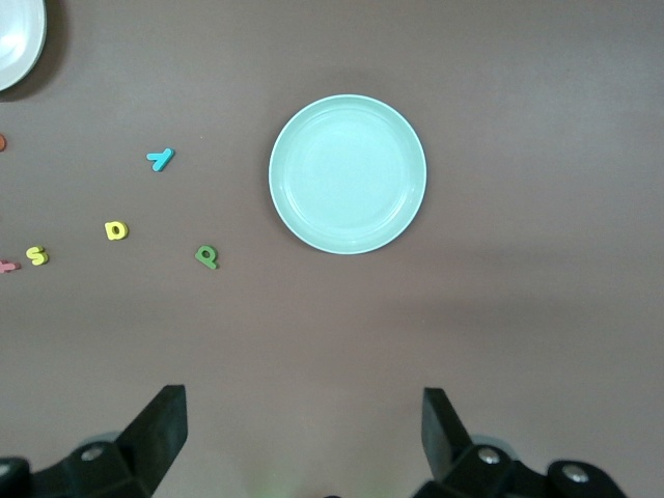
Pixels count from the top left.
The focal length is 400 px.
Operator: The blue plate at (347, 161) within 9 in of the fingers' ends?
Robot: no
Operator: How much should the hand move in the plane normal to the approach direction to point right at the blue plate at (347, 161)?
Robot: 1.2 in to the right, then 5.2 in up
